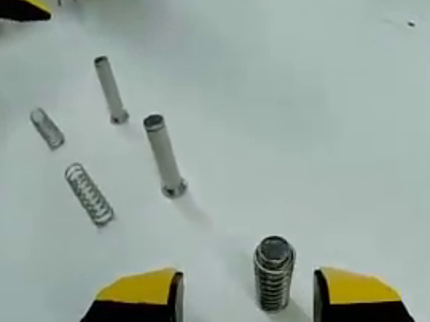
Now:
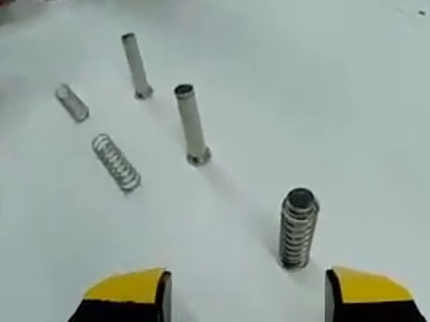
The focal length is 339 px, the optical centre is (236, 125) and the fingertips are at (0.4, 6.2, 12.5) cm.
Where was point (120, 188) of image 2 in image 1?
[93, 221]
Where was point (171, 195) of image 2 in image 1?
[145, 229]
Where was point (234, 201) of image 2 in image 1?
[211, 236]
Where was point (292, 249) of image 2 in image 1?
[269, 295]
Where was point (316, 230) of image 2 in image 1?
[293, 276]
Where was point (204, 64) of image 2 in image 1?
[182, 86]
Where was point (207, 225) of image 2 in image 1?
[182, 262]
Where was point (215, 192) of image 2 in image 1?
[191, 225]
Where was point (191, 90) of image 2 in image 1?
[162, 121]
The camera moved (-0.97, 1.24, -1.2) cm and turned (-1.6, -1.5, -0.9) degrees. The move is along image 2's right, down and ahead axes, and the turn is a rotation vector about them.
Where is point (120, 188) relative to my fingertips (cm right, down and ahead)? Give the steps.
In image 1: (93, 221)
Lens distortion: too large to triangulate
Depth ≈ 21.3 cm
Right of the camera ≈ -7.7 cm
Down from the camera ≈ 4.2 cm
Offset = (right, down, depth) − fingertips = (-7.7, 4.2, 21.3) − (0.4, 6.2, 12.5) = (-8.1, -2.0, 8.8) cm
Would the fingertips close on that exact spot? no
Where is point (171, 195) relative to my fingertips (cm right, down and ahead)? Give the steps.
In image 1: (145, 229)
Lens distortion: too large to triangulate
Depth ≈ 20.7 cm
Right of the camera ≈ -4.1 cm
Down from the camera ≈ 4.4 cm
Offset = (right, down, depth) − fingertips = (-4.1, 4.4, 20.7) − (0.4, 6.2, 12.5) = (-4.5, -1.8, 8.2) cm
Would the fingertips close on that exact spot? no
